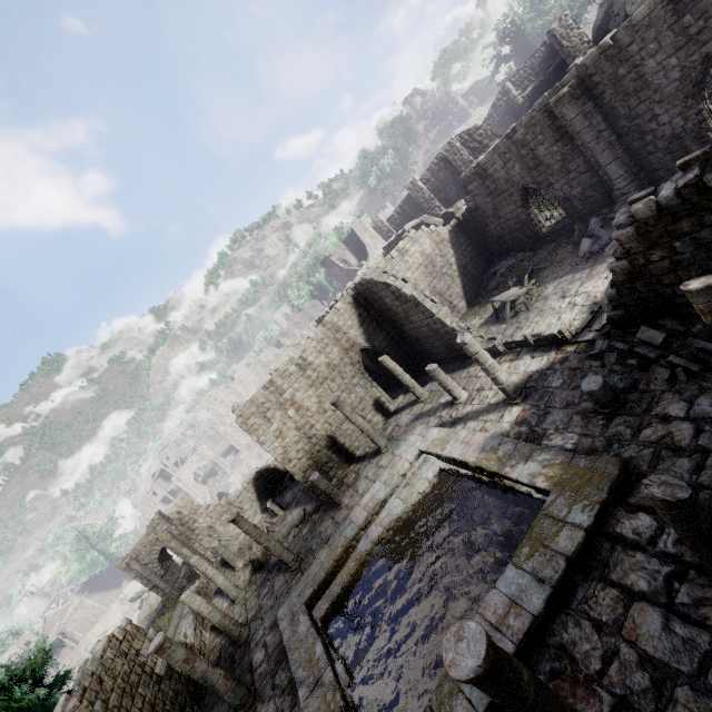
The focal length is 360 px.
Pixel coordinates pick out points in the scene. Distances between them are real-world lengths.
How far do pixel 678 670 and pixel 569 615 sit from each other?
175cm

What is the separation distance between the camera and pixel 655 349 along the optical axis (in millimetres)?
9766

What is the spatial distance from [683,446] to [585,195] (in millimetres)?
15551

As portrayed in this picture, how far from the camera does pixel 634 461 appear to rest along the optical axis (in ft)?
27.6

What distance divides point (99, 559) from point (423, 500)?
72.6 metres

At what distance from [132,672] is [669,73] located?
30.2 meters

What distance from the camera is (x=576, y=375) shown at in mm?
11836

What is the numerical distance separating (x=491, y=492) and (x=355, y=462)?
34.3 ft

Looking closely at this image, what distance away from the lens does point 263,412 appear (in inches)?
766

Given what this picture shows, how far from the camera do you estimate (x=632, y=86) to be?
1425cm

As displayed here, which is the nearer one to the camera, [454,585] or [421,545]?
[454,585]

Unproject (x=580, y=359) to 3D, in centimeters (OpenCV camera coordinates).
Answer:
(772, 13, 1227)

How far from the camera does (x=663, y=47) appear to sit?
12.9 m

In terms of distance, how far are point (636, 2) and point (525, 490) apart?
32138mm

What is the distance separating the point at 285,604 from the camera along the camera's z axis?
14414 millimetres

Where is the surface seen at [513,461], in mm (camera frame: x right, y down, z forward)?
(4785, 3195, 10820)

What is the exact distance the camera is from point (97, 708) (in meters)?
11.2

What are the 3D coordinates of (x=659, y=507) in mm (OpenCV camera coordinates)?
(4597, 2303, 5398)

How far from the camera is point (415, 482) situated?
15008 mm

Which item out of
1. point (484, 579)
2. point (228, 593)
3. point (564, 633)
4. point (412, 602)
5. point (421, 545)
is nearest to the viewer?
point (564, 633)

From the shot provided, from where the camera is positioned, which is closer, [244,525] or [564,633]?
[564,633]

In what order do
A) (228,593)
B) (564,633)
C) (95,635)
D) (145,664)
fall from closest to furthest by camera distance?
1. (564,633)
2. (145,664)
3. (228,593)
4. (95,635)

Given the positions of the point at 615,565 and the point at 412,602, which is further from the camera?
the point at 412,602
